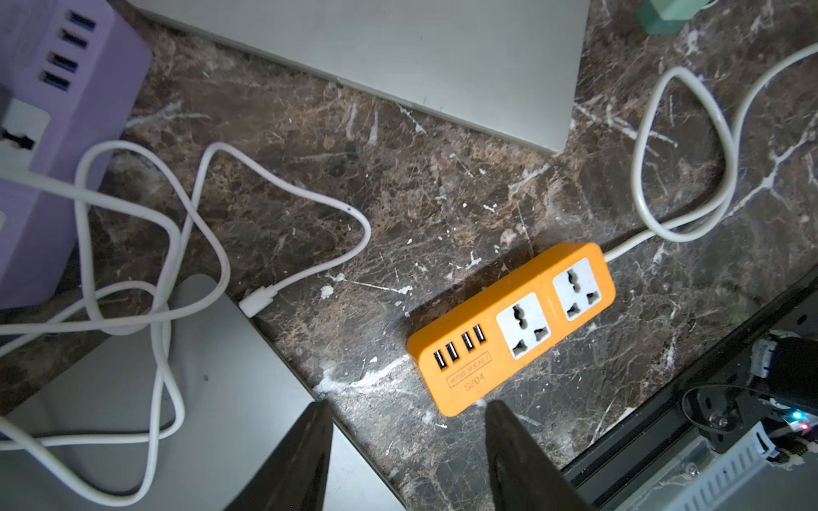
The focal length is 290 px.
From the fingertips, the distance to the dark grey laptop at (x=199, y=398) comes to 15 cm.
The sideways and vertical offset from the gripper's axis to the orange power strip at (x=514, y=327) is 8 cm right and 4 cm down.
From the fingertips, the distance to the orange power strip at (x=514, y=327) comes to 13 cm.
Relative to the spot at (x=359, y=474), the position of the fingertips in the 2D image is higher.
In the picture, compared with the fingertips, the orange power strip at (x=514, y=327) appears higher.
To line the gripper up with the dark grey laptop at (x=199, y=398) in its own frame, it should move 12 cm left and 6 cm down.
